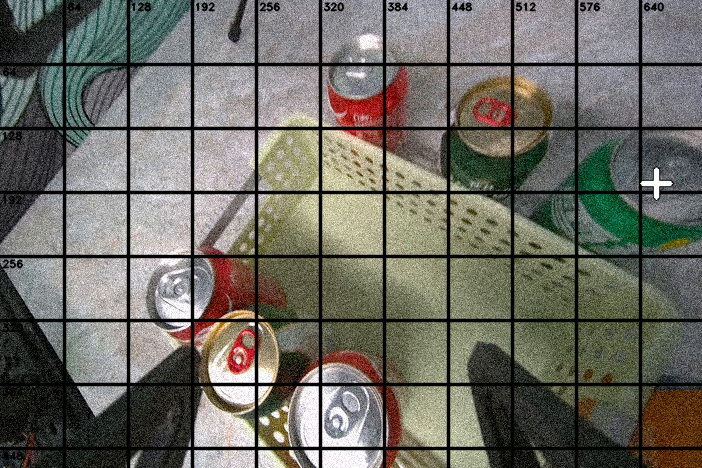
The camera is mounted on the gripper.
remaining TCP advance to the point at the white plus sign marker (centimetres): 8.2
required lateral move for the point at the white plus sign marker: right
